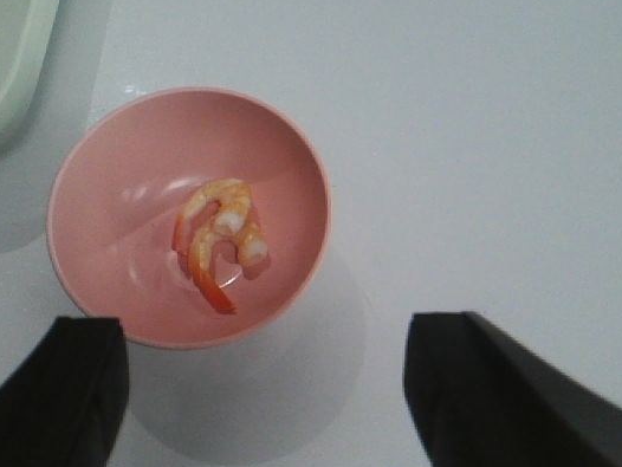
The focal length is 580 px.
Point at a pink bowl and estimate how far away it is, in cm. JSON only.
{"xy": [124, 181], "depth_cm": 31.8}
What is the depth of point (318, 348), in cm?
30.9
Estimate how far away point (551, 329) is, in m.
0.311
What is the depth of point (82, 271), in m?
0.280
